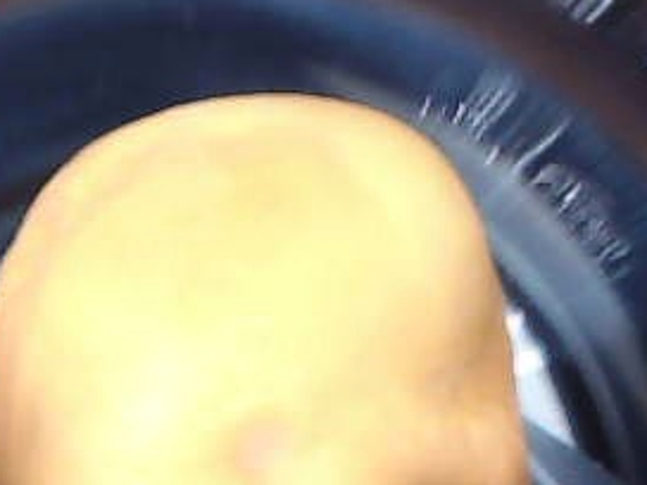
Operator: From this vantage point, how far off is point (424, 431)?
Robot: About 9.1 cm from the camera.
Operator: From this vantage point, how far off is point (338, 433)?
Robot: About 8.7 cm from the camera.
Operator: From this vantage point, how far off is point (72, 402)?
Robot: About 8.6 cm from the camera.
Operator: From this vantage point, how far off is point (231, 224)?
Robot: About 9.1 cm from the camera.
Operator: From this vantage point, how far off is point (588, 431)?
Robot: About 17.1 cm from the camera.
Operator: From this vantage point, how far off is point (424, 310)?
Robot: About 9.3 cm from the camera.
